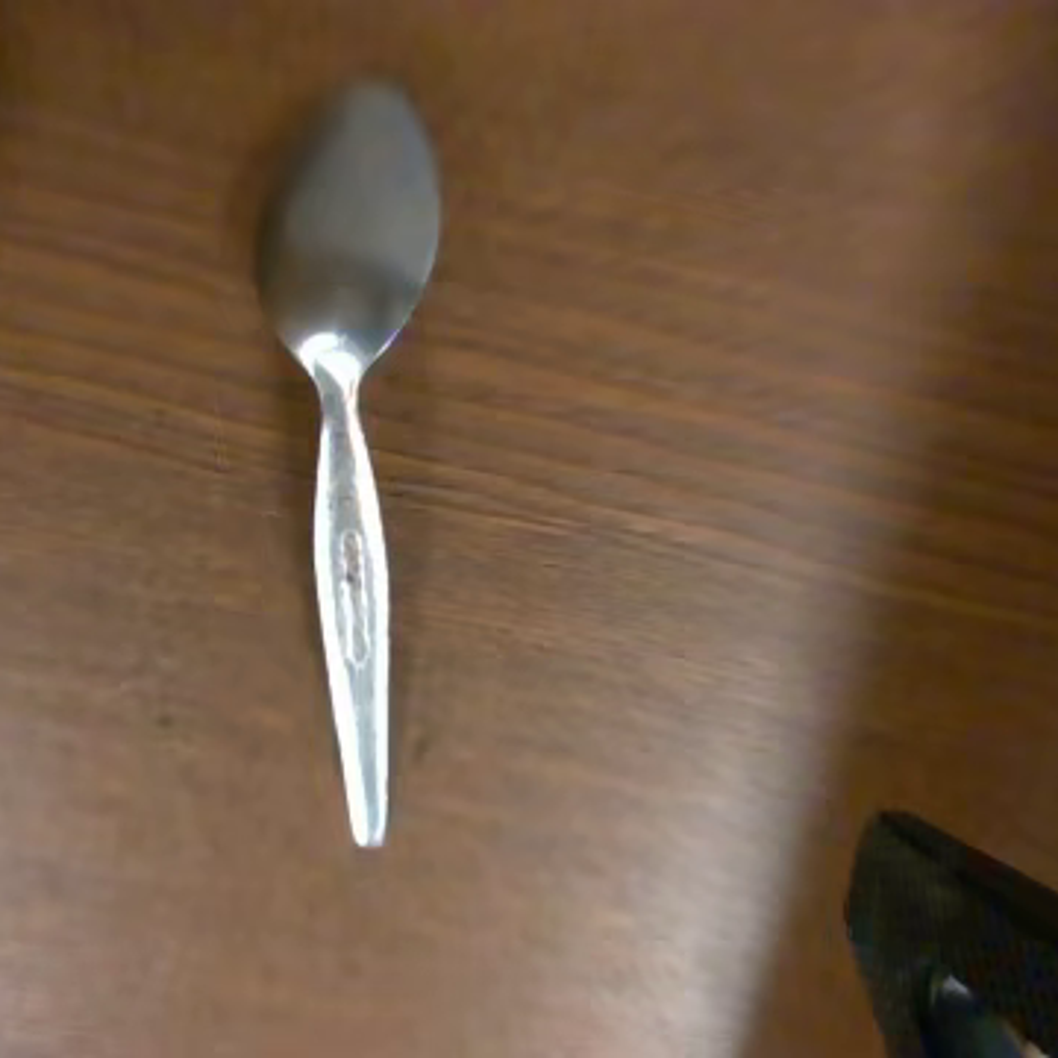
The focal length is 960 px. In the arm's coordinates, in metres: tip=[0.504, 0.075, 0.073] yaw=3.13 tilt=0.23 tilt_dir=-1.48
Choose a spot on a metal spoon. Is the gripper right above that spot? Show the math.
Metal spoon: at (354, 224)
Going straight down, the gripper lands at: (411, 621)
Gap right in the image ≈ -0.009 m
Gap up in the image ≈ 0.067 m
Image right, in the arm's axes = (cos(yaw), sin(yaw)) = (cos(3.13), sin(3.13)) = (-1.000, 0.012)
Image up, in the arm's axes = (-sin(yaw), cos(yaw)) = (-0.012, -1.000)
Move = gap right × image right + gap up × image up = -0.009 × (-1.000, 0.012) + 0.067 × (-0.012, -1.000) = (0.008, -0.067) m
New position = tip + move = (0.504, 0.075) + (0.008, -0.067) = (0.512, 0.008) m
Length of the move = √(0.008² + (-0.067)²) = 0.067 m
Lined up (within 0.02 m)? 0.067 ≥ 0.02, so no
